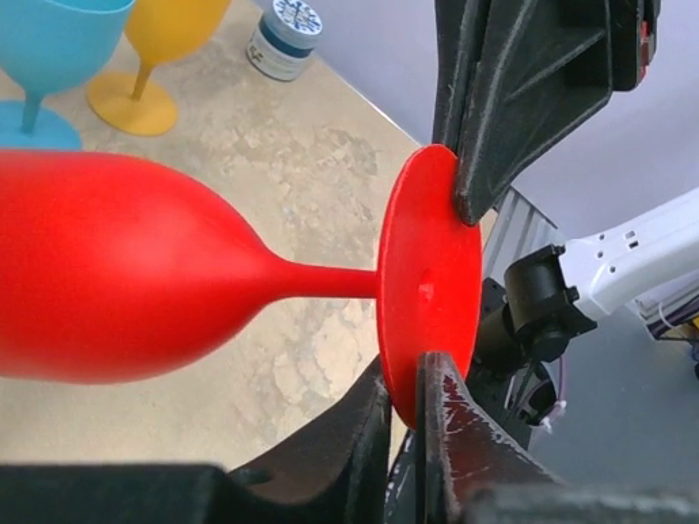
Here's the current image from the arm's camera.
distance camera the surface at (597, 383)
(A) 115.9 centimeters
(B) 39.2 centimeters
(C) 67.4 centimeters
C

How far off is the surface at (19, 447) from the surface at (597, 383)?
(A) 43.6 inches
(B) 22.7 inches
B

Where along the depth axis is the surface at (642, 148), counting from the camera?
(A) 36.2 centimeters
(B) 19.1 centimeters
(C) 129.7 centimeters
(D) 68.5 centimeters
D

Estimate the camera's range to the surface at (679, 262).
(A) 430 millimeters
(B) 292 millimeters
A

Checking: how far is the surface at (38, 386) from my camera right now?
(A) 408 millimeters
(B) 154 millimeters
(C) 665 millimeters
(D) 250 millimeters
A

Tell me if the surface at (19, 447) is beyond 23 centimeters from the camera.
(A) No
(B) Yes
B

